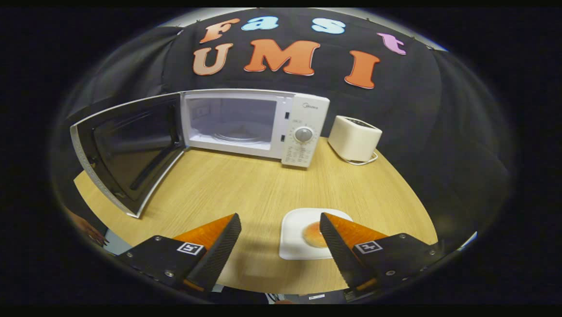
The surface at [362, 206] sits 12.8 inches from the camera.
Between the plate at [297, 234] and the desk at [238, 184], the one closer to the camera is the plate.
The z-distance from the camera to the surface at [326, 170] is 17.6 inches.
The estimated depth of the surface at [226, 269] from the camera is 7.0 inches.
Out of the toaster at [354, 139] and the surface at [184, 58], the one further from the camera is the surface at [184, 58].
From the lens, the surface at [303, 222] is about 10.8 inches away.
